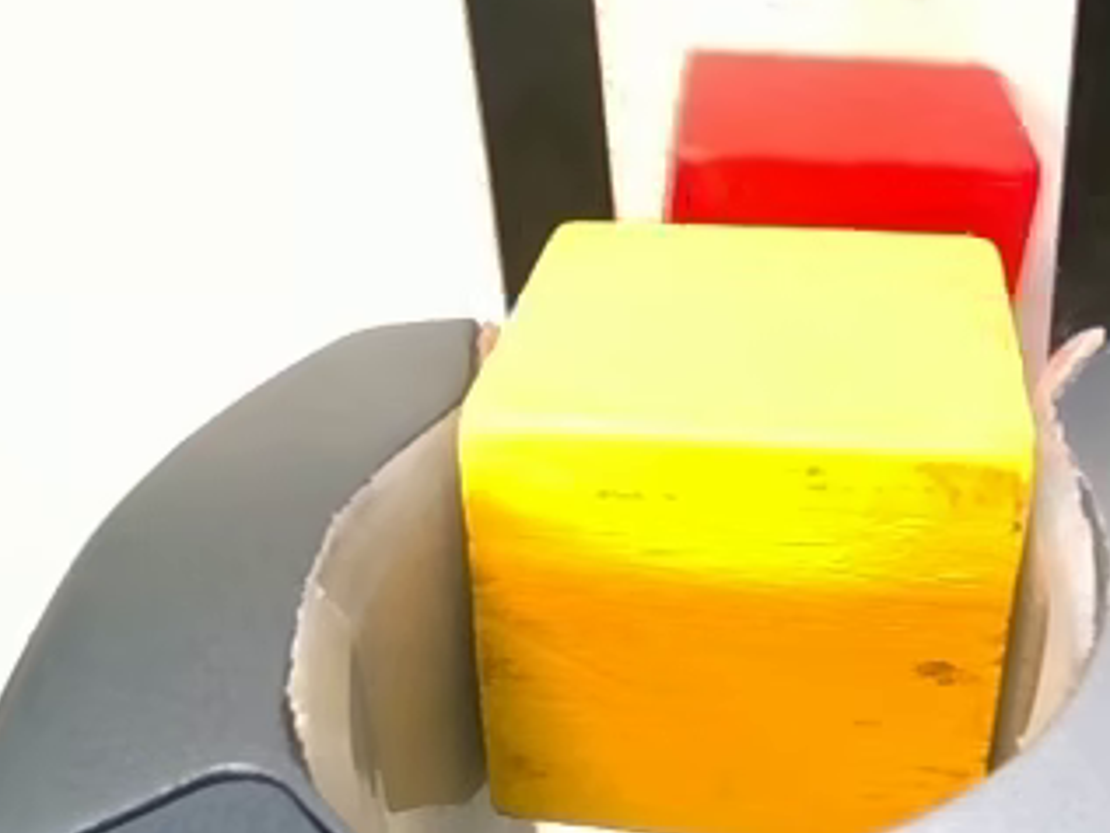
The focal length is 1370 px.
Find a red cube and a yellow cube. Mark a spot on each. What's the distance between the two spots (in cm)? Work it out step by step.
Red cube: pixel (786, 138), depth ≈ 15.6 cm
Yellow cube: pixel (747, 442), depth ≈ 9.2 cm
Difference across the image ≈ 3.9 cm
Depth difference = 15.6 − 9.2 = 6.4 cm
Distance = √(difference across the image² + depth difference²) = √(3.9² + 6.4²) = 7.5 cm
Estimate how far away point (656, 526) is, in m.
0.096
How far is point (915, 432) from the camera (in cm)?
9.1
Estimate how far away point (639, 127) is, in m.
0.192
